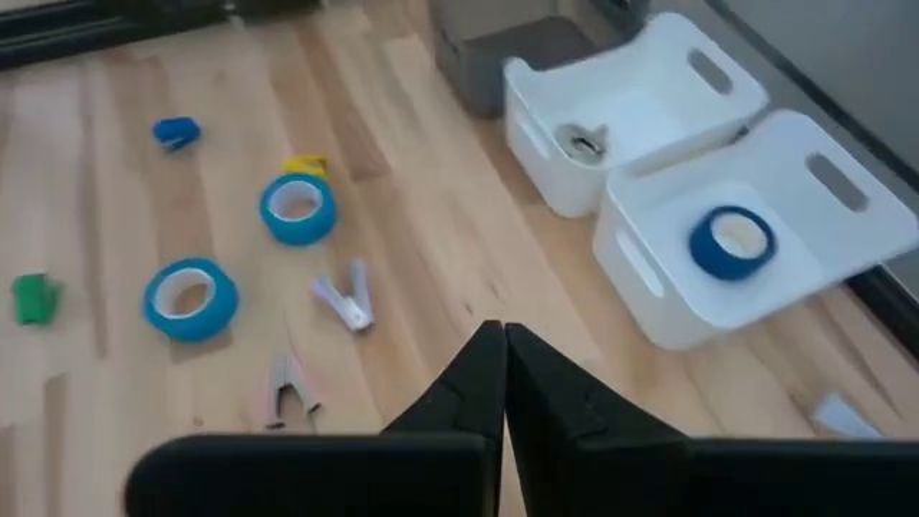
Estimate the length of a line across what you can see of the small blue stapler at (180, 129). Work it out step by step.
True span ~ 3.9 cm
Endpoints: (156, 141), (195, 122)
Span in the image = sqrt((195 - 156)**2 + (141 - 122)**2) = 43 px
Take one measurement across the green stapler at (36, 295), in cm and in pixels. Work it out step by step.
True span ~ 4.0 cm
Endpoints: (36, 273), (36, 325)
Span in the image = 325 - 273 = 52 px
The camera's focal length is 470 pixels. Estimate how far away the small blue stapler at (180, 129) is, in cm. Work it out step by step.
Distance from the camera = focal length * true span / span in the image = 470 * 3.9 / 43 = 42.6 cm
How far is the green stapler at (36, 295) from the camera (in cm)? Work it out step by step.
Distance from the camera = focal length * true span / span in the image = 470 * 4.0 / 52 = 36.2 cm
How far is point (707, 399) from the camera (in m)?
0.348
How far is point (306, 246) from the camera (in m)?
0.404
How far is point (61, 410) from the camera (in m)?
0.334
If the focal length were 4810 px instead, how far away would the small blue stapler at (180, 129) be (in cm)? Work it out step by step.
Distance from the camera = focal length * true span / span in the image = 4810 * 3.9 / 43 = 436.3 cm
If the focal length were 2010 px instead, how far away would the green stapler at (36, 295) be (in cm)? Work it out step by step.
Distance from the camera = focal length * true span / span in the image = 2010 * 4.0 / 52 = 154.6 cm
